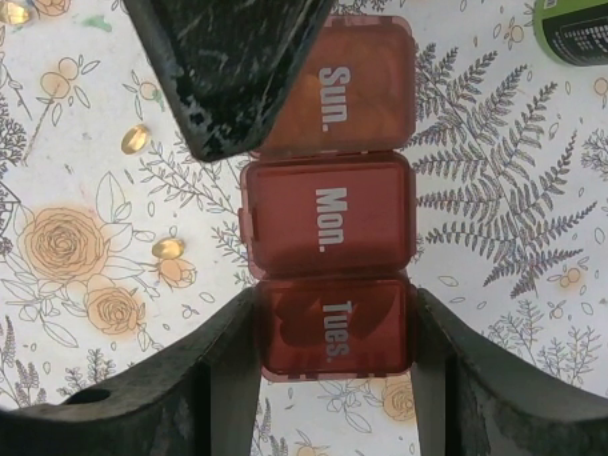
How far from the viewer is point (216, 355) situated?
0.10 m

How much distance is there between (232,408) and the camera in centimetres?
10.4

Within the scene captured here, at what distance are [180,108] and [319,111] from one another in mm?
37

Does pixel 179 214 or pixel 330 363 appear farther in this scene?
pixel 179 214

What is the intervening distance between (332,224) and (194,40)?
0.05 metres

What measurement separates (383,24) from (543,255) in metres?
0.22

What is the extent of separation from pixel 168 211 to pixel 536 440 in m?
0.24

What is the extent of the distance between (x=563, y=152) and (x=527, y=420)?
0.839 ft

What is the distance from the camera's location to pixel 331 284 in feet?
0.40

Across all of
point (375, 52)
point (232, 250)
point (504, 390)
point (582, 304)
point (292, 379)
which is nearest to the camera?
point (504, 390)

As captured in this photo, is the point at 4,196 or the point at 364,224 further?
the point at 4,196

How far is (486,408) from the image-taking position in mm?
70

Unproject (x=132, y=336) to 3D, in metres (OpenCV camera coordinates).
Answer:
(-0.091, 0.058, 0.284)

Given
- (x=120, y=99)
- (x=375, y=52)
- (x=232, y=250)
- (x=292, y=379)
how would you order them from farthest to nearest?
(x=232, y=250)
(x=120, y=99)
(x=292, y=379)
(x=375, y=52)

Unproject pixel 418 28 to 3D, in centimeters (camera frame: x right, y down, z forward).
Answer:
(5.6, -9.8, 25.5)

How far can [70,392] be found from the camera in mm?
290

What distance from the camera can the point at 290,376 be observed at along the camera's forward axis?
0.434 ft

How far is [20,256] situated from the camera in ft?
0.89

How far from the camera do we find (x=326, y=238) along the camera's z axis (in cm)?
11.9

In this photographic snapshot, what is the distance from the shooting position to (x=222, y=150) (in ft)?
0.29

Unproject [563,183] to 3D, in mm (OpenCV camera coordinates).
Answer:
(143, -25, 280)

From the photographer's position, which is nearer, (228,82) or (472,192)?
(228,82)
